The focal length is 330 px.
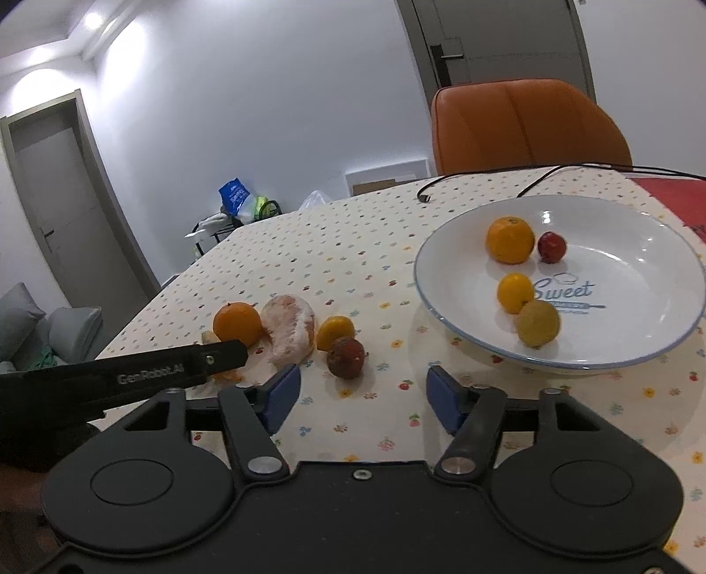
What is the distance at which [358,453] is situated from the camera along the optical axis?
0.15 metres

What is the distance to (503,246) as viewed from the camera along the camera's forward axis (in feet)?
0.78

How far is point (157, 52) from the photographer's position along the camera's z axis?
145.6 centimetres

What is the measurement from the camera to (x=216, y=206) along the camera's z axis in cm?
206.9

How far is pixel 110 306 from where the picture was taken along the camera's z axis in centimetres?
212.9

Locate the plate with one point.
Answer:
(662, 247)

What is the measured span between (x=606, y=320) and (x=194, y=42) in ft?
7.67

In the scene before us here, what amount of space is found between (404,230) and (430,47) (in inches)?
57.00

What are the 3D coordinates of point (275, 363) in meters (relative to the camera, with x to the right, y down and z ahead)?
(-0.062, 0.050, 0.224)

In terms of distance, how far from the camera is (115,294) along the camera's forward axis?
2.19 meters

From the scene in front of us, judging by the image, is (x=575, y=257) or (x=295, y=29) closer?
(x=575, y=257)

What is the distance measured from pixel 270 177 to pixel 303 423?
6.314 feet

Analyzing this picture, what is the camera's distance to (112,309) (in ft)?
7.04

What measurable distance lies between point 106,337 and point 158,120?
1.54 m

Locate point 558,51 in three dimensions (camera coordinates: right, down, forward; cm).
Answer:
(95.2, -117.3, 106.3)

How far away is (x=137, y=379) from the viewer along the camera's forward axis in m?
0.11

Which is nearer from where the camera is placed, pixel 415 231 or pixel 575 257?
pixel 575 257

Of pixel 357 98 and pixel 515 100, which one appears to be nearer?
pixel 515 100
